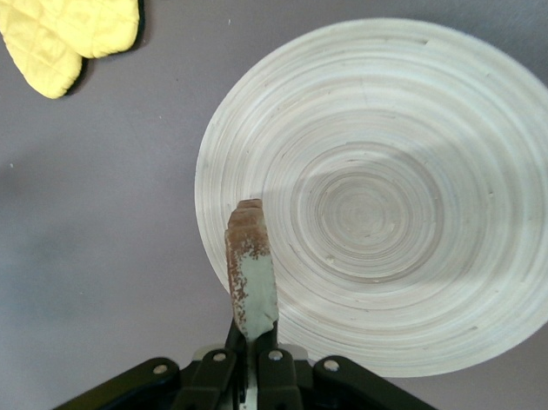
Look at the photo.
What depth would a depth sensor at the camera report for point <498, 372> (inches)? ~12.2 inches
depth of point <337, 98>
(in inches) ~10.1 inches
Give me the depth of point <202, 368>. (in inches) ~4.3 inches
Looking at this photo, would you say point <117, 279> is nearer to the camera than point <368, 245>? no
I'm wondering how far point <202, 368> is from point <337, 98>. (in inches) ~8.4 inches
